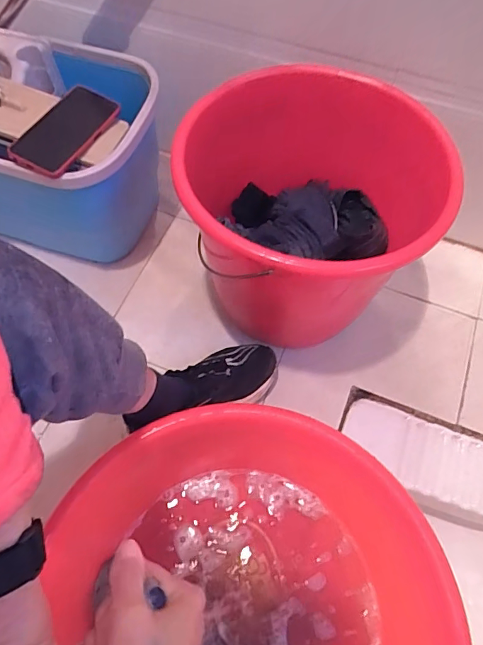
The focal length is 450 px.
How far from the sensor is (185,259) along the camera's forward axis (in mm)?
864

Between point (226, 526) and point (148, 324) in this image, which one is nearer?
point (226, 526)

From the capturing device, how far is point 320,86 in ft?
2.060

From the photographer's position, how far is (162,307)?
0.828m

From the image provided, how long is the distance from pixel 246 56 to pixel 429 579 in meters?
0.818

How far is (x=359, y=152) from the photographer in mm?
684

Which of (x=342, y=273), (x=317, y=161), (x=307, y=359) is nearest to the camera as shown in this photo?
(x=342, y=273)

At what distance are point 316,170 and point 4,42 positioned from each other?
1.843 ft

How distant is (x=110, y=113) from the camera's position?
0.672 meters

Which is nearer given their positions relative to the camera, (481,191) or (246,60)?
(246,60)

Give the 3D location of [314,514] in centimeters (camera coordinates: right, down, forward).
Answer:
(10.6, 27.9, 65.0)

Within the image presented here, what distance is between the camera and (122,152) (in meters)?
0.656

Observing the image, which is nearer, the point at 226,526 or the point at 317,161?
the point at 226,526

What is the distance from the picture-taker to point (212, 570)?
609 mm

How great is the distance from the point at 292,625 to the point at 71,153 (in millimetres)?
704

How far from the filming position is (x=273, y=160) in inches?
28.67

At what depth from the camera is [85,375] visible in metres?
0.384

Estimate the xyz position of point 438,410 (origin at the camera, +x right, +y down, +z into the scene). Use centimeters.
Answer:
(32.8, 14.6, 74.8)

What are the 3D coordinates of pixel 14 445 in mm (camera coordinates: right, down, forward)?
(-122, 66, 240)

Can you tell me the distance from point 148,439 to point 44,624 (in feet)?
0.986

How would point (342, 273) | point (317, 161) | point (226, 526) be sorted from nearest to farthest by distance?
1. point (342, 273)
2. point (226, 526)
3. point (317, 161)

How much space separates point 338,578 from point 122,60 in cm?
85.3

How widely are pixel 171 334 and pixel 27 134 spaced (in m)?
0.377
